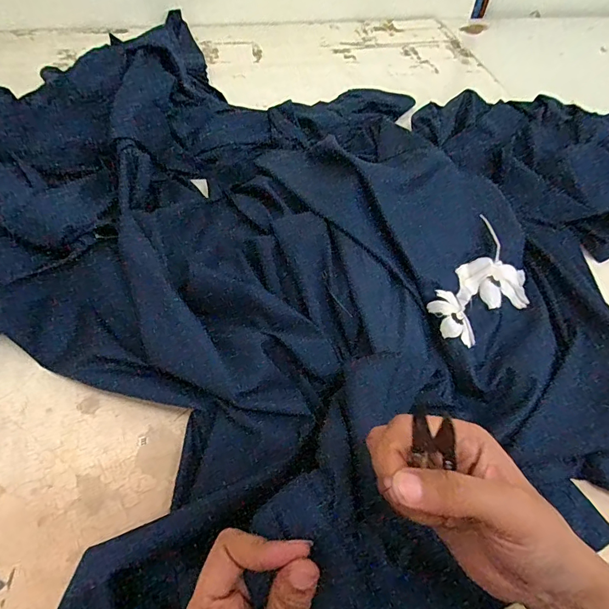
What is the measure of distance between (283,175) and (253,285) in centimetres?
18.5

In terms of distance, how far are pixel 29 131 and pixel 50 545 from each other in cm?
47.5

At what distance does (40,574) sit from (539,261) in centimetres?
59.0

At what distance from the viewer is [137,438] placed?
40.9 centimetres

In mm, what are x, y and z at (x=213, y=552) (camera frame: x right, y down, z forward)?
(-47, 129, 218)

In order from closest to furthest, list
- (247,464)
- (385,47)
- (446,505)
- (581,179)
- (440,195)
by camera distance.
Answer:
(446,505) → (247,464) → (440,195) → (581,179) → (385,47)

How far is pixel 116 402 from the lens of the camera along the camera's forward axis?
0.43 meters

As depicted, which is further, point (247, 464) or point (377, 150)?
point (377, 150)

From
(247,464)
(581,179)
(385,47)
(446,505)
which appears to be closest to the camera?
(446,505)

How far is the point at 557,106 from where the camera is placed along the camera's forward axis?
2.455 feet

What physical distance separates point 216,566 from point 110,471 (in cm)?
22.3

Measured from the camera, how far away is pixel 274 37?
3.162 feet

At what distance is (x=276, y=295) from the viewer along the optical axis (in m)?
0.44

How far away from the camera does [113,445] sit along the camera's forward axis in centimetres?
40.5

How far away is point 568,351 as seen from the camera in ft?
1.44

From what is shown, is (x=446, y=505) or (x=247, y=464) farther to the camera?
(x=247, y=464)

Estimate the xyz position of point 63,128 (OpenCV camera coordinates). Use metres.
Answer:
(-0.307, -0.224, 0.536)

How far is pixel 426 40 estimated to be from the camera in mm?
978

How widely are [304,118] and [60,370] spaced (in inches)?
20.76

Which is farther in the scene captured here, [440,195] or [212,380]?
[440,195]

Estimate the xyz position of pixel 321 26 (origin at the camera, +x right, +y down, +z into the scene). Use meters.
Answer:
(0.041, -0.654, 0.987)

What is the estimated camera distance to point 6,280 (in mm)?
445

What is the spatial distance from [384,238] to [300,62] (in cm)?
62.7
